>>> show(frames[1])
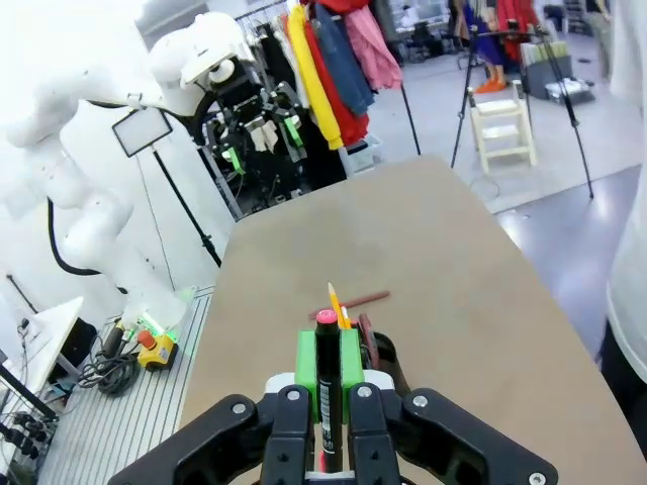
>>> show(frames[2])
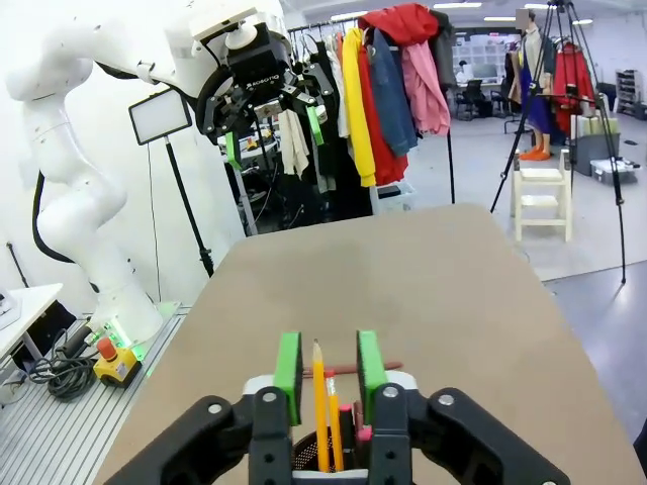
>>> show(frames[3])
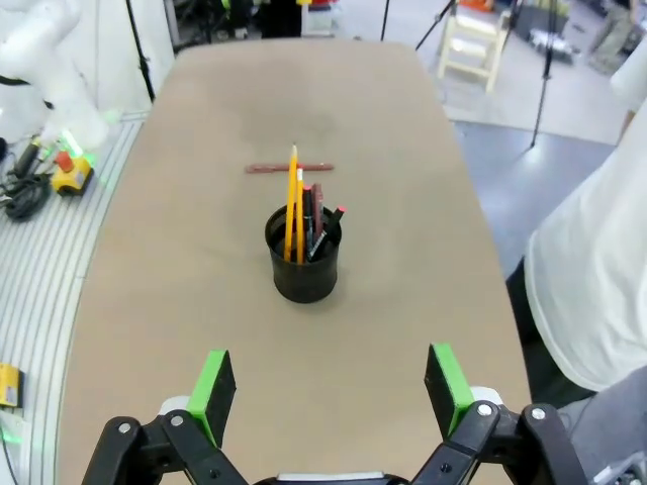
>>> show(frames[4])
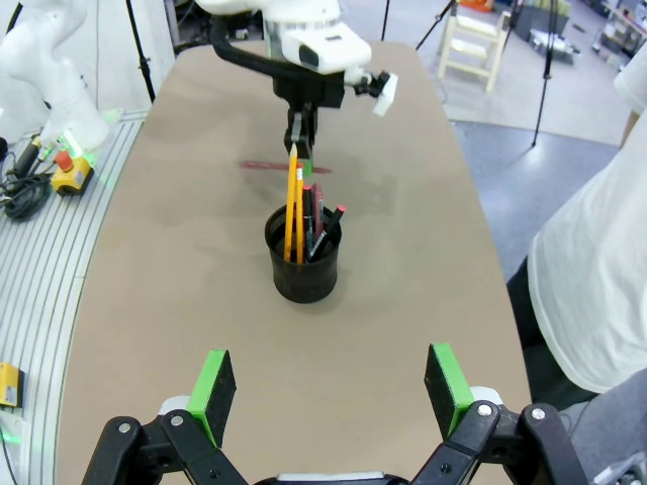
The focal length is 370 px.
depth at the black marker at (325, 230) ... 41.1 centimeters
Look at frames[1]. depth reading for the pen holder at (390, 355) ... 40.1 centimeters
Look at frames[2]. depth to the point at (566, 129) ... 308.5 centimeters
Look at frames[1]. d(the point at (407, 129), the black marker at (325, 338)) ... 397.6 centimeters
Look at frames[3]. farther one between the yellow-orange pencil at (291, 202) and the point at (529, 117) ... The point at (529, 117)
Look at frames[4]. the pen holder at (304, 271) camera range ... 39.1 centimeters
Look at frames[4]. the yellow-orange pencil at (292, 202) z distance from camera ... 40.2 centimeters
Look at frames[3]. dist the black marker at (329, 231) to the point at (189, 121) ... 42.1 centimeters
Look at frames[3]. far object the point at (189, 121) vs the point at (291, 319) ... The point at (189, 121)
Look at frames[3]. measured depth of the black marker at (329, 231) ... 40.9 centimeters
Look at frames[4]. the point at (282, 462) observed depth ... 35.0 centimeters
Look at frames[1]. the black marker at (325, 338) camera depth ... 13.4 centimeters
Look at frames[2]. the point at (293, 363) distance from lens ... 12.3 centimeters
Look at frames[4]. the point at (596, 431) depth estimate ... 112.8 centimeters
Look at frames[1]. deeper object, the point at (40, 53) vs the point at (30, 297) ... The point at (30, 297)
